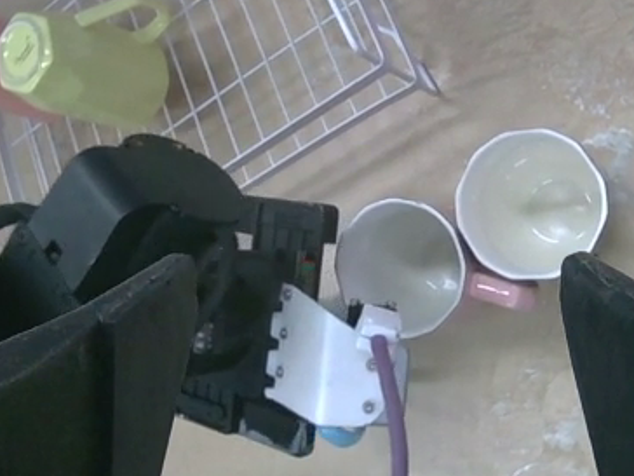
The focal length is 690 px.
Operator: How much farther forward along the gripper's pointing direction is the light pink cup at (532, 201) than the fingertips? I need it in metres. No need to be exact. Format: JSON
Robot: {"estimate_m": 0.22}
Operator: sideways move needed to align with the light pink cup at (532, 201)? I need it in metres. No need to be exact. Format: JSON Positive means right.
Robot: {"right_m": 0.11}
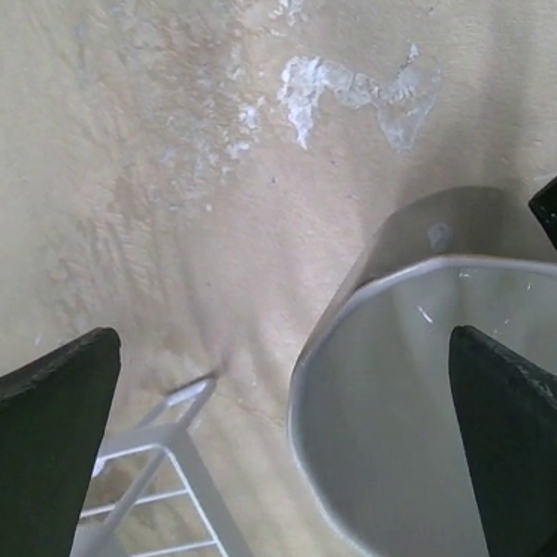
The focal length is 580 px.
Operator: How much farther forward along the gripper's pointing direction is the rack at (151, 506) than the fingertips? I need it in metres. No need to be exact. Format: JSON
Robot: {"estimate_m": 0.02}
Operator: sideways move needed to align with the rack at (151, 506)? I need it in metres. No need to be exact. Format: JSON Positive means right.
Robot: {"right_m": -0.08}
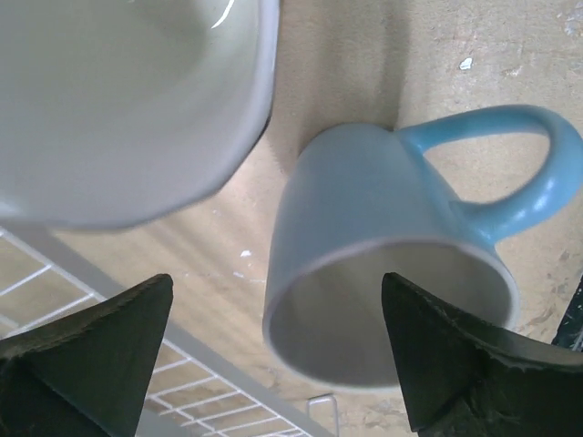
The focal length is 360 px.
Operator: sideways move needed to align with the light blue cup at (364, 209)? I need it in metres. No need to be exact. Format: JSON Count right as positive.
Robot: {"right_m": 0.03}
